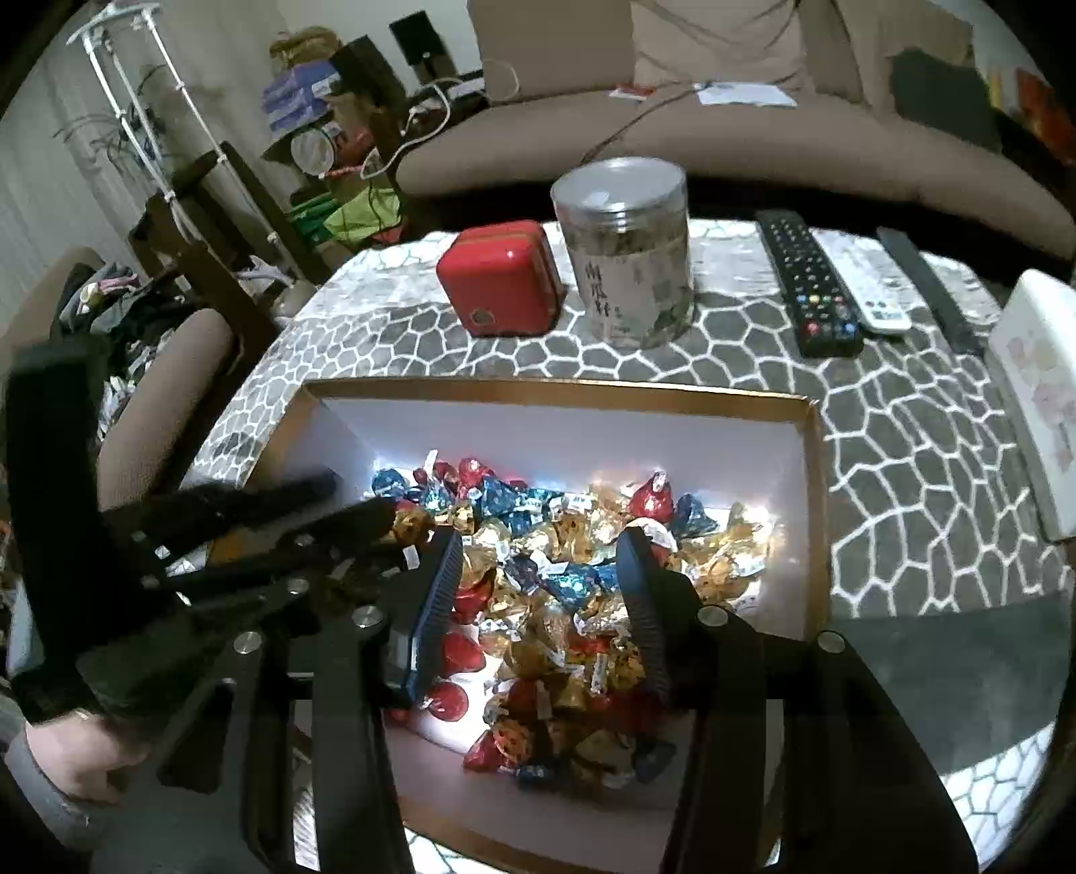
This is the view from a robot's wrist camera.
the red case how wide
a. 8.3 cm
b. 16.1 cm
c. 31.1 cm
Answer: a
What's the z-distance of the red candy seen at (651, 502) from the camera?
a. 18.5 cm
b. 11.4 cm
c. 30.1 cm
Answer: a
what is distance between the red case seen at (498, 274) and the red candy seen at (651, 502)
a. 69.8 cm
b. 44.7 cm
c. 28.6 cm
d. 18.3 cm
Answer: d
